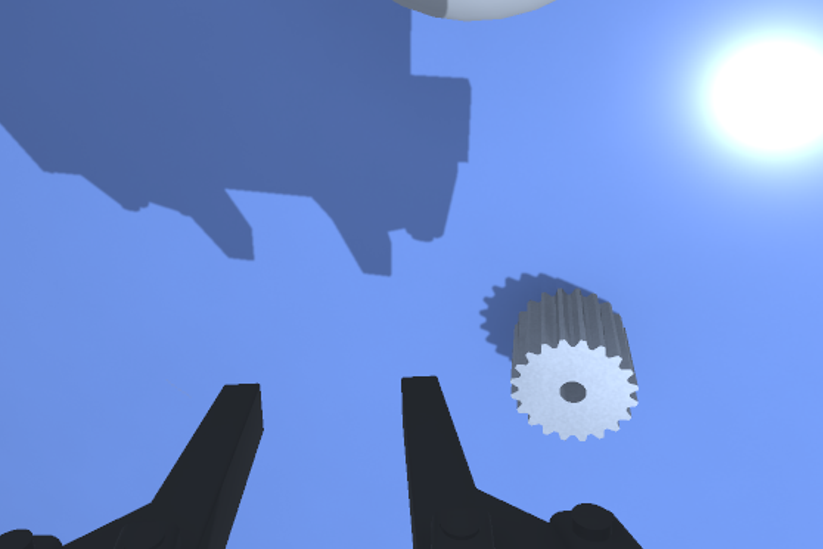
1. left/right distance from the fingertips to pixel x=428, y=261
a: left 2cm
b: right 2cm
b: right 2cm
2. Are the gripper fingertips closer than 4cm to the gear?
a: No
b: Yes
a: No
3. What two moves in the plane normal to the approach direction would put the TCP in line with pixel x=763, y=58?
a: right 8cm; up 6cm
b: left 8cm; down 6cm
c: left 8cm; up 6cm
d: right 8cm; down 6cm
a: right 8cm; up 6cm
